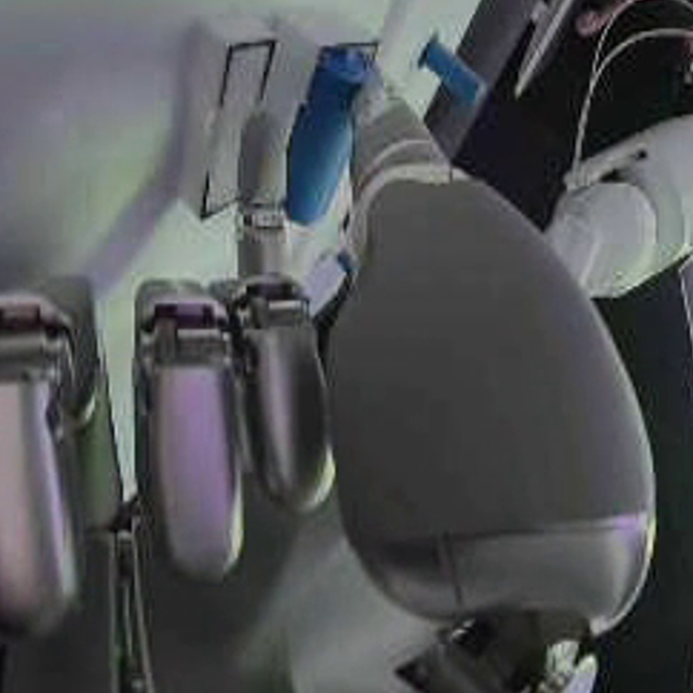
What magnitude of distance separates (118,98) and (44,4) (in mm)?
31

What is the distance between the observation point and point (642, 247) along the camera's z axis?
289 mm

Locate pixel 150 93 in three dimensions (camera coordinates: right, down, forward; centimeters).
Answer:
(-5.4, -5.4, 8.6)

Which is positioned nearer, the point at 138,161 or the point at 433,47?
the point at 138,161

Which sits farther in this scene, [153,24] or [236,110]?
[236,110]

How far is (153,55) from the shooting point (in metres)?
0.079

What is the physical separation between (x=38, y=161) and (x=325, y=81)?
0.088 m

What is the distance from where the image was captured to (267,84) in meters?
0.105

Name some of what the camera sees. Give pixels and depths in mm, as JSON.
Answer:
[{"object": "blue cylinder", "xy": [327, 130], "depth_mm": 124}]

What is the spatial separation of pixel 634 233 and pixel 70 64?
1.297 feet

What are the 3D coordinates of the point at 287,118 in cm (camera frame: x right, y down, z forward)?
(-2.0, -6.3, 12.2)

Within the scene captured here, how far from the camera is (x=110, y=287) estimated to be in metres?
0.123

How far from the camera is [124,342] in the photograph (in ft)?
0.494

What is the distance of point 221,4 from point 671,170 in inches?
16.72

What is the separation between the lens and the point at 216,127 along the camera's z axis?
102mm

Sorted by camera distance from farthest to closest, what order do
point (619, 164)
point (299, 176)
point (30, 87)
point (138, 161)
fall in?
point (619, 164) > point (299, 176) > point (138, 161) > point (30, 87)

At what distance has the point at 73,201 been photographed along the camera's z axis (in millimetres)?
87

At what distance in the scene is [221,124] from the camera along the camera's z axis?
103mm
